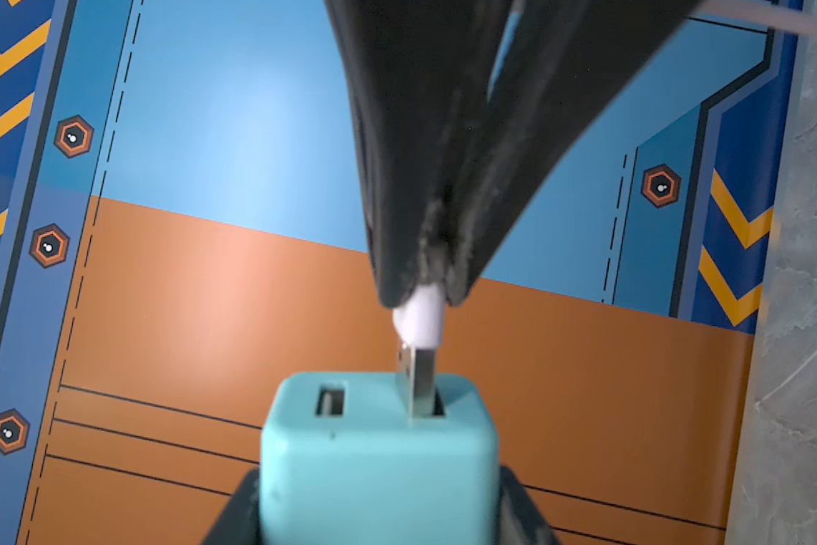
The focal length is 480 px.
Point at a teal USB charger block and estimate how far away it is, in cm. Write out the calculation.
Location: (379, 485)
Edge pixels: (259, 515), (496, 515)
Span in the image = 496 - 259 = 237 px
Actual span: about 3.8 cm
Depth = focal length * actual span / span in the image = 480 * 3.8 / 237 = 7.7 cm
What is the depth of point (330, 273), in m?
0.55
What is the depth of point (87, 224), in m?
0.55
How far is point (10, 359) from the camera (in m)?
0.54
